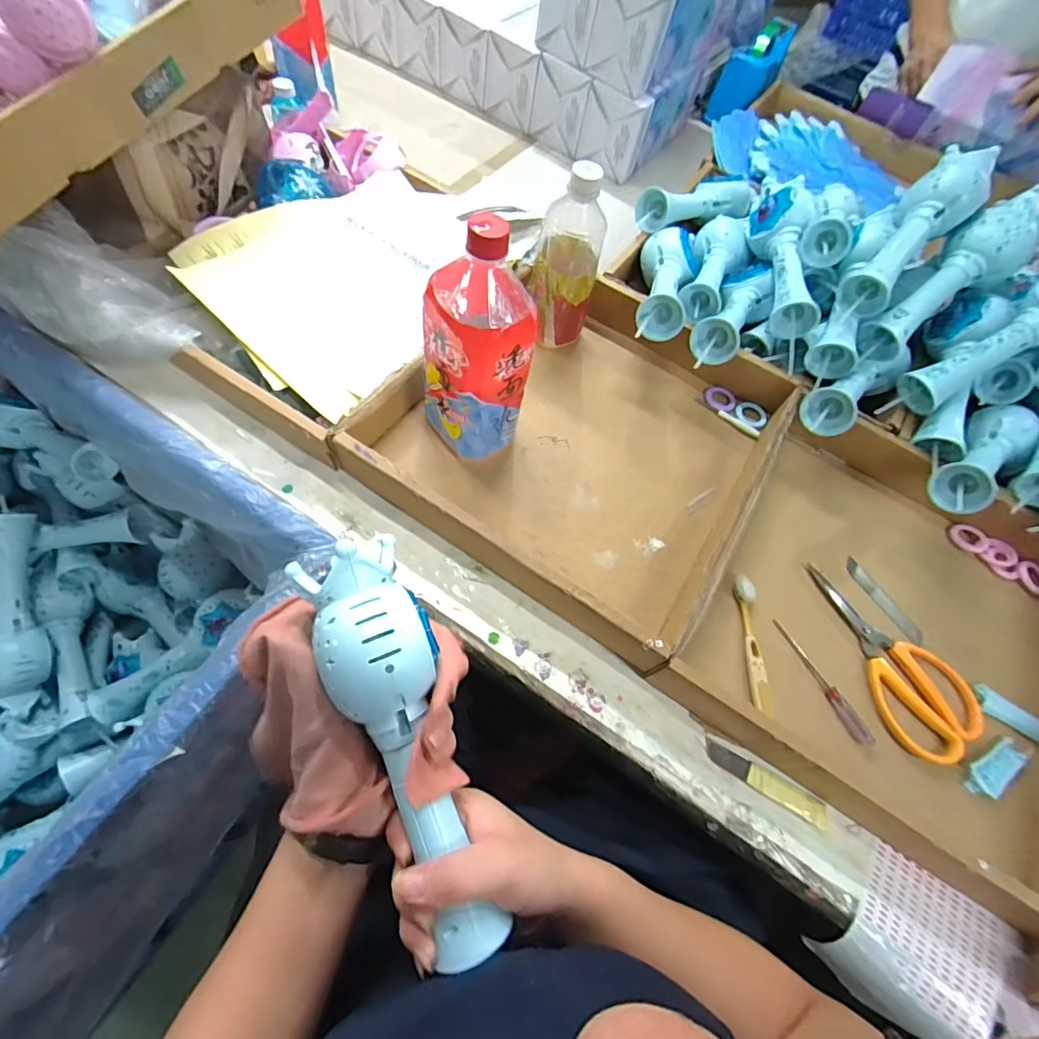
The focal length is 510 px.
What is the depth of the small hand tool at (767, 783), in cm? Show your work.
Edge pixels: (705, 743), (829, 820)
True size parallel to the image plane ≈ 12.1 cm
Size in pixels = √((829 − 705)² + (820 − 743)²) = 146 px
Depth = focal length × true size ÷ size in pixels = 510 × 12.1 ÷ 146 = 42.3 cm
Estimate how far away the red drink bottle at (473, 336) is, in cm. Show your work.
Edge pixels: (479, 212), (479, 460)
True size parallel to the image plane ≈ 21.7 cm
Size in pixels = 460 − 212 = 248 px
Depth = focal length × true size ÷ size in pixels = 510 × 21.7 ÷ 248 = 44.6 cm
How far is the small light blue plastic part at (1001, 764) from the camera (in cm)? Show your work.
Edge pixels: (1015, 741), (973, 794)
True size parallel to the image plane ≈ 5.9 cm
Size in pixels = √((1015 − 973)² + (794 − 741)²) = 68 px
Depth = focal length × true size ÷ size in pixels = 510 × 5.9 ÷ 68 = 44.2 cm
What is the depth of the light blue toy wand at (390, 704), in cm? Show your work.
Edge pixels: (337, 540), (476, 968)
True size parallel to the image plane ≈ 25.1 cm
Size in pixels = √((476 − 337)² + (968 − 540)²) = 450 px
Depth = focal length × true size ÷ size in pixels = 510 × 25.1 ÷ 450 = 28.4 cm
